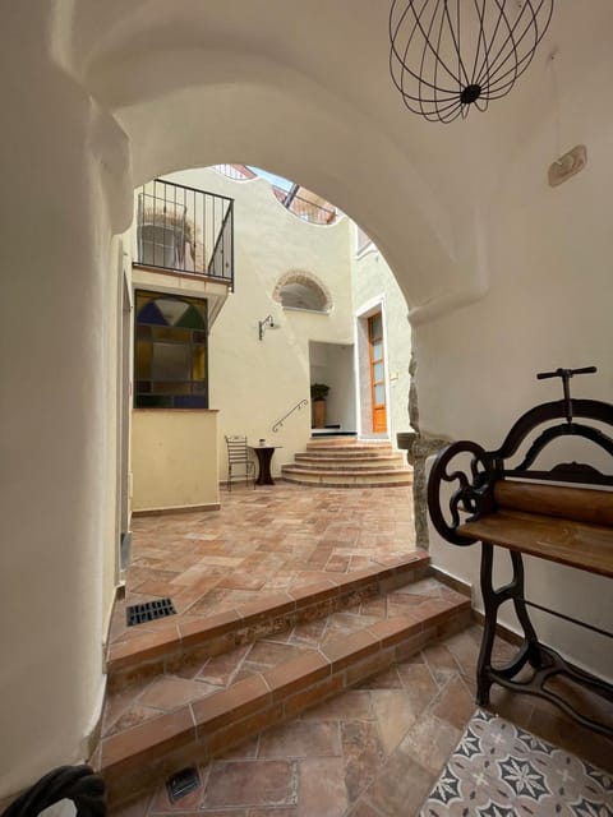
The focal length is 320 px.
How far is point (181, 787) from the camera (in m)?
1.07
